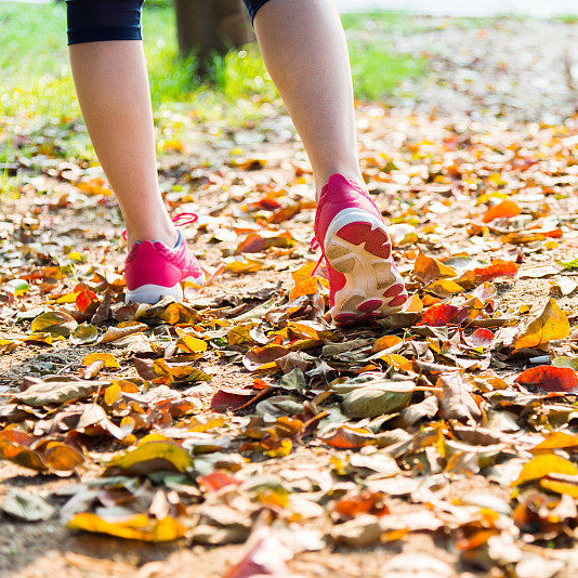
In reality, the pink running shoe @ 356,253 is 0.08 m wide.
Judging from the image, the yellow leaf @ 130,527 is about 0.11 m long.
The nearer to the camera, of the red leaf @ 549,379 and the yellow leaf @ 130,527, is the yellow leaf.
